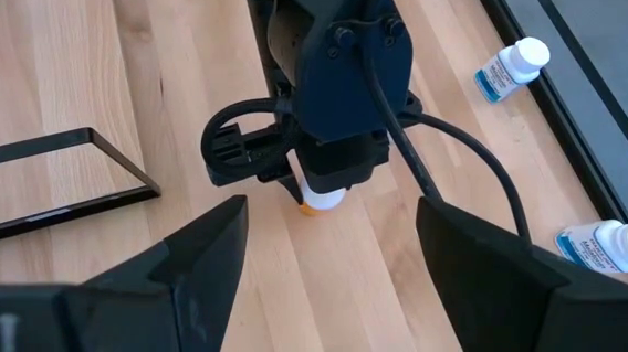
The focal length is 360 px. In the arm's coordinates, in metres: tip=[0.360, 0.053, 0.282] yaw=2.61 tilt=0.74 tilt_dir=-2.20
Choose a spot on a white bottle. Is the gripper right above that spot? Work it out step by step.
White bottle: at (511, 70)
Spot straight below the gripper: (284, 264)
Error right in the picture ≈ 0.273 m
Error up in the picture ≈ 0.227 m
Picture right, in the arm's axes = (cos(yaw), sin(yaw)) = (cos(2.61), sin(2.61)) = (-0.862, 0.507)
Picture up, in the arm's axes = (-sin(yaw), cos(yaw)) = (-0.507, -0.862)
Move = error right * picture right + error up * picture up = 0.273 * (-0.862, 0.507) + 0.227 * (-0.507, -0.862) = (-0.350, -0.057) m
Goal = tip + move = (0.360, 0.053) + (-0.350, -0.057) = (0.010, -0.004) m
Length of the move = sqrt((-0.350)^2 + (-0.057)^2) = 0.355 m
Lined up (within 0.02 m)? 0.355 >= 0.02, so no
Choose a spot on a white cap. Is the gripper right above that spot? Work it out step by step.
White cap: at (531, 55)
Spot straight below the gripper: (284, 264)
Error right in the picture ≈ 0.286 m
Error up in the picture ≈ 0.234 m
Picture right, in the arm's axes = (cos(yaw), sin(yaw)) = (cos(2.61), sin(2.61)) = (-0.862, 0.507)
Picture up, in the arm's axes = (-sin(yaw), cos(yaw)) = (-0.507, -0.862)
Move = error right * picture right + error up * picture up = 0.286 * (-0.862, 0.507) + 0.234 * (-0.507, -0.862) = (-0.365, -0.057) m
Goal = tip + move = (0.360, 0.053) + (-0.365, -0.057) = (-0.005, -0.004) m
Length of the move = sqrt((-0.365)^2 + (-0.057)^2) = 0.369 m
Lined up (within 0.02 m)? 0.369 >= 0.02, so no
